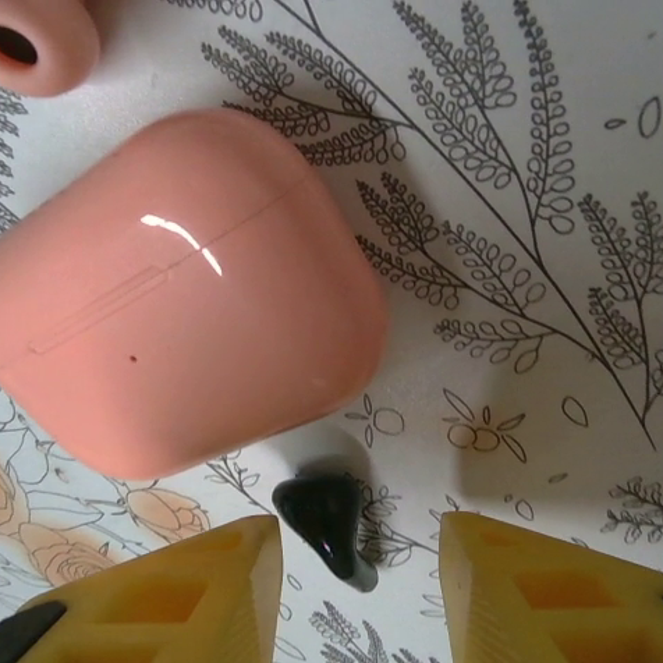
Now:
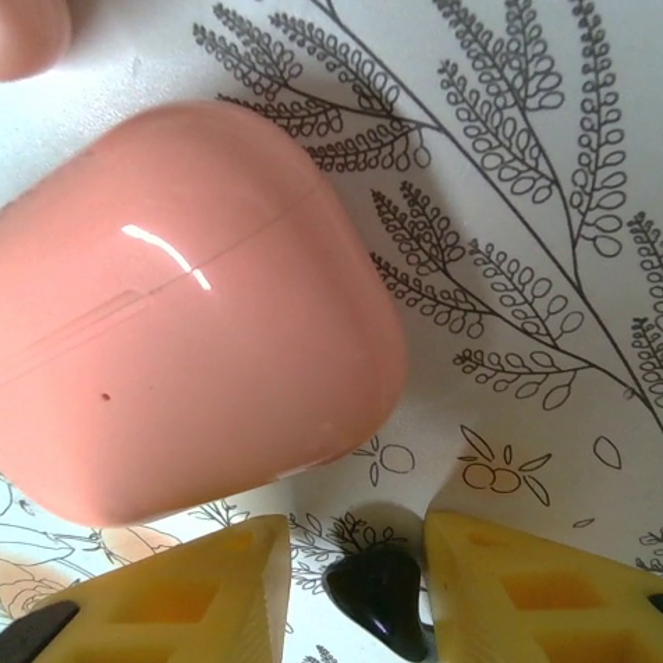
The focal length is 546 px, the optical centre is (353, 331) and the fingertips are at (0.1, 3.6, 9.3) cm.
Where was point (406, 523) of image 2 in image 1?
[399, 481]
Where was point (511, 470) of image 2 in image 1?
[490, 429]
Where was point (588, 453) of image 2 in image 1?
[558, 412]
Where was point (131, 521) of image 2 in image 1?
[158, 473]
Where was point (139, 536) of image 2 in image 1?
[161, 500]
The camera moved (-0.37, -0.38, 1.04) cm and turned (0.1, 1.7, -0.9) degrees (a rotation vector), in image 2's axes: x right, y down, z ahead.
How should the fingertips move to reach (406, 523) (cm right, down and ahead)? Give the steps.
Same point in image 1: (399, 481)
Lens distortion: small
Corrected for the turn = (399, 481) rotated by (-0.1, -1.7, 0.9) degrees = (380, 482)
Disparity in y = 482 - 523 = -41 px
Pixels from centre = 482 - 331 = 151 px
Depth = (focal length · move down - pixels from centre · move ahead) / disparity = (546 · (-0.38) - 151 · 1.04) / (-41) = (-207.48 - 157.04) / (-41) = -364.52 / (-41) = 8.9 cm
Right of the camera = (x - centre x) · depth / focal length = (406 - 353) · 8.9 / 546 = 0.9 cm
Down from the camera = (y - centre y) · depth / focal length = (523 - 331) · 8.9 / 546 = 3.1 cm
Offset = (right, down, depth) - fingertips = (0.9, 3.1, 8.9) - (0.1, 3.6, 9.3) = (0.8, -0.5, -0.4) cm
If I closed now, would that point be between the fingertips? yes
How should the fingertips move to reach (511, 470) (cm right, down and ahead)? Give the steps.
Same point in image 1: (490, 429)
Lens distortion: small
Corrected for the turn = (490, 429) rotated by (-0.1, -1.7, 0.9) degrees = (471, 431)
Disparity in x = 471 - 511 = -40 px
Pixels from centre = 471 - 353 = 118 px
Depth = (focal length · move right - pixels from centre · move ahead) / disparity = (546 · (-0.37) - 118 · 1.04) / (-40) = (-202.02 - 122.72) / (-40) = -324.74 / (-40) = 8.1 cm
Right of the camera = (x - centre x) · depth / focal length = (511 - 353) · 8.1 / 546 = 2.3 cm
Down from the camera = (y - centre y) · depth / focal length = (470 - 331) · 8.1 / 546 = 2.1 cm
Offset = (right, down, depth) - fingertips = (2.3, 2.1, 8.1) - (0.1, 3.6, 9.3) = (2.2, -1.5, -1.2) cm
If I closed now, would that point be between the fingertips? no
